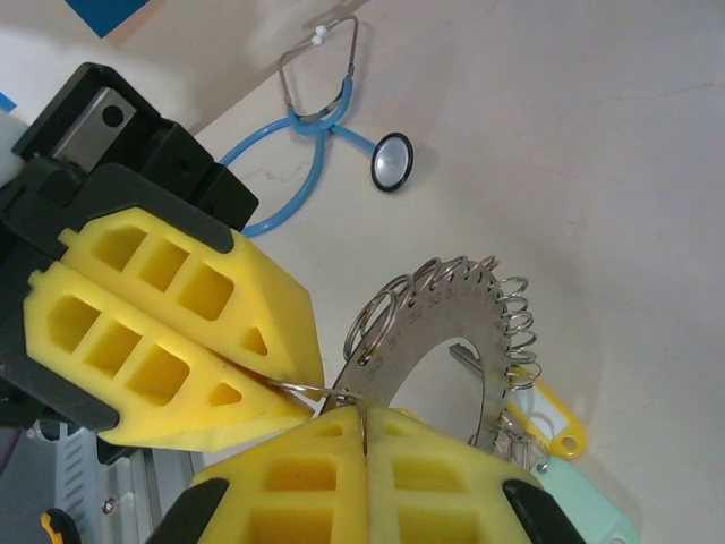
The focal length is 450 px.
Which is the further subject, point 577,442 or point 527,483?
point 577,442

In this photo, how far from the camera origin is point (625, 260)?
0.800 feet

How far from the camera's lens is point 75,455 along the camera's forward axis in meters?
0.34

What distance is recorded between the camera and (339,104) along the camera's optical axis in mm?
424

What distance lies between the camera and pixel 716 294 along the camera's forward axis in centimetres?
21.6

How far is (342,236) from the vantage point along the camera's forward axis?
1.141 feet

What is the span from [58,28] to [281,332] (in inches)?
21.74

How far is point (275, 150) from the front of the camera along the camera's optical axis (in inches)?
17.83

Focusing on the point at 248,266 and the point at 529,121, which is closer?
the point at 248,266

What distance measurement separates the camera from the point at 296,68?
0.53 meters

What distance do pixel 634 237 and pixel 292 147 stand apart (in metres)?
0.31

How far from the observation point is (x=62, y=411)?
0.09 m

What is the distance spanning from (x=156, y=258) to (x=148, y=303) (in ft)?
0.03

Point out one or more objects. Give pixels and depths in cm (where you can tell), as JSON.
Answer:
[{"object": "green tag", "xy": [589, 509], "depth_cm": 19.1}, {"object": "yellow tag", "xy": [549, 414], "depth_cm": 21.8}, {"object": "keyring", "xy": [453, 329]}]

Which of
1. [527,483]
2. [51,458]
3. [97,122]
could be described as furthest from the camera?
[51,458]

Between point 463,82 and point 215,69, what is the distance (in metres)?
0.34

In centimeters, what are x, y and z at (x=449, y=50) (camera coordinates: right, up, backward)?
(8.4, 20.9, -41.7)

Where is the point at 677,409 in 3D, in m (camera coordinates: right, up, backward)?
(0.143, -0.062, -0.198)
